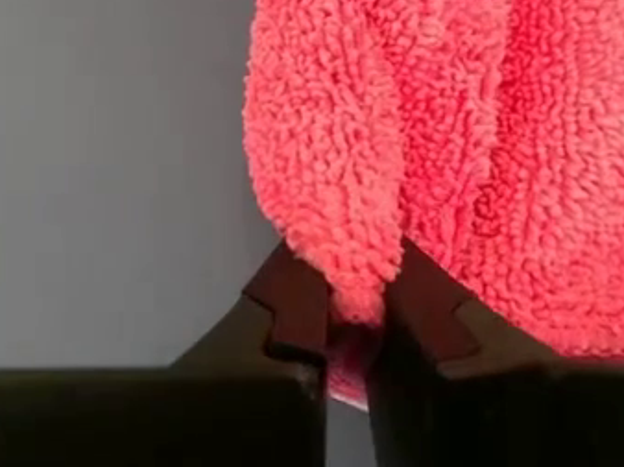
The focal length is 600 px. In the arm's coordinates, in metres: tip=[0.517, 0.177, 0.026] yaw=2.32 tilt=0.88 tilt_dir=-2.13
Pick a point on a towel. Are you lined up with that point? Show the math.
Towel: pixel (349, 253)
Where the gripper would land, going straight down: (332, 246)
Error right in the picture ≈ 0.007 m
Error up in the picture ≈ -0.010 m
Picture right, in the arm's axes = (cos(yaw), sin(yaw)) = (cos(2.32), sin(2.32)) = (-0.681, 0.732)
Picture up, in the arm's axes = (-sin(yaw), cos(yaw)) = (-0.732, -0.681)
Move = error right * picture right + error up * picture up = 0.007 * (-0.681, 0.732) + (-0.010) * (-0.732, -0.681) = (0.003, 0.012) m
Goal = tip + move = (0.517, 0.177) + (0.003, 0.012) = (0.520, 0.189) m
Length of the move = sqrt(0.003^2 + 0.012^2) = 0.012 m
Lined up (within 0.02 m)? 0.012 < 0.02, so yes
